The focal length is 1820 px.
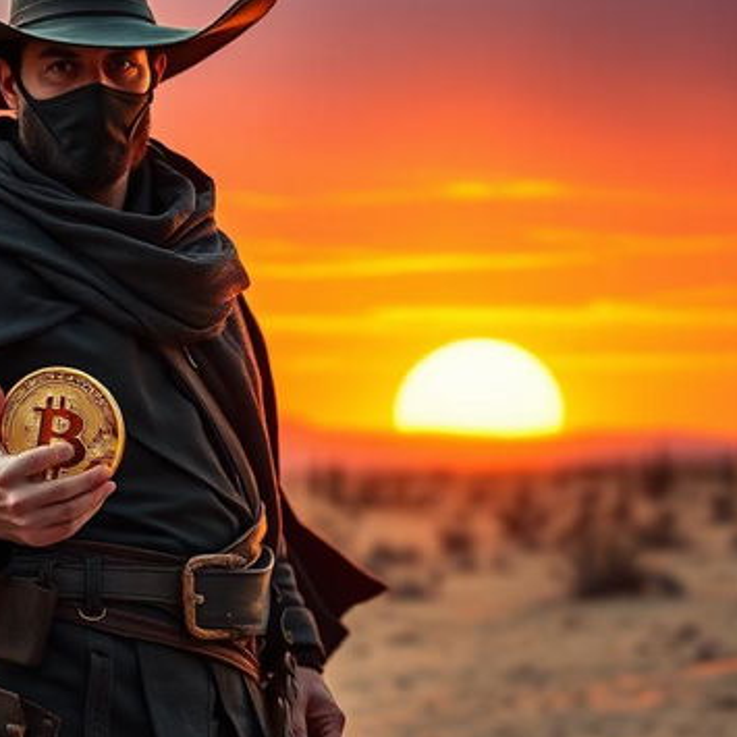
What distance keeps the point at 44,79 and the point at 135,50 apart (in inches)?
6.7

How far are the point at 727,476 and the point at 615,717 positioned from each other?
3788cm

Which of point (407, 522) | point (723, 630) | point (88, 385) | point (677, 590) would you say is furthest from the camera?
point (407, 522)

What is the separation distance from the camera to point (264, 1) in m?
3.58

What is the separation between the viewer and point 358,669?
14.4 m

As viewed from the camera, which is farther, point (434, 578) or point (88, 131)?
point (434, 578)

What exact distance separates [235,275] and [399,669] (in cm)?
1144

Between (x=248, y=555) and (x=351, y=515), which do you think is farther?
(x=351, y=515)

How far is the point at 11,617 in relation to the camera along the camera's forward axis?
295 cm

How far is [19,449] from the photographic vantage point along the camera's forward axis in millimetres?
2764

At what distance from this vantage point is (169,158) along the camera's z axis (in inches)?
139

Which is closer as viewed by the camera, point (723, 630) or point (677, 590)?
point (723, 630)

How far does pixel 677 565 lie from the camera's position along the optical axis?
71.7 feet

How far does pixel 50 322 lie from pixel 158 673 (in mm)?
620

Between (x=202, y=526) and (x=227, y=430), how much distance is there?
0.21 m

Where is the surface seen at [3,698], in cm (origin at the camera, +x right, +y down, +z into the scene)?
(-60, 54, 293)

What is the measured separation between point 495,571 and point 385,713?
10636 mm

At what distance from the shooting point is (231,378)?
11.0ft

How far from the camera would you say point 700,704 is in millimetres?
11854

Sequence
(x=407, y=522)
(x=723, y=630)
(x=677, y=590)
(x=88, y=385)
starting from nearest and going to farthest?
(x=88, y=385) → (x=723, y=630) → (x=677, y=590) → (x=407, y=522)

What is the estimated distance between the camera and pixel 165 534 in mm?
3103

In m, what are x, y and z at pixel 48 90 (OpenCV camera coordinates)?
(-0.56, -0.49, 3.20)

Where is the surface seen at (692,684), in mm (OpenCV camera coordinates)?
(2253, 2198, 12689)
